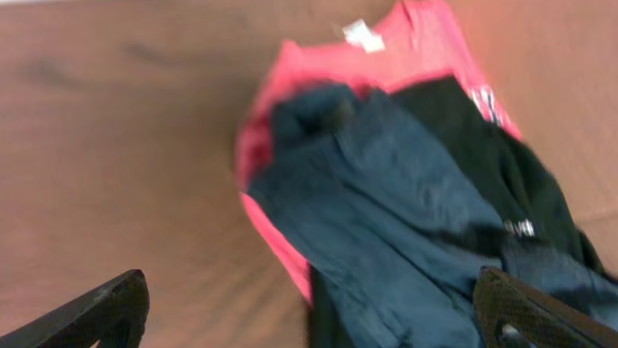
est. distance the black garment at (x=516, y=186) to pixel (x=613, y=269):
6 in.
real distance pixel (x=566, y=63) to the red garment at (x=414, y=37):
6 in.
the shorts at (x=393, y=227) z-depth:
11 in.
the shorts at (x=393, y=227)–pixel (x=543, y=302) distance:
9 in.
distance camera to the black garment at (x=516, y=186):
15 in.
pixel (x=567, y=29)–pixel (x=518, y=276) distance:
10 in.
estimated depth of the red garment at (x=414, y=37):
16 in.
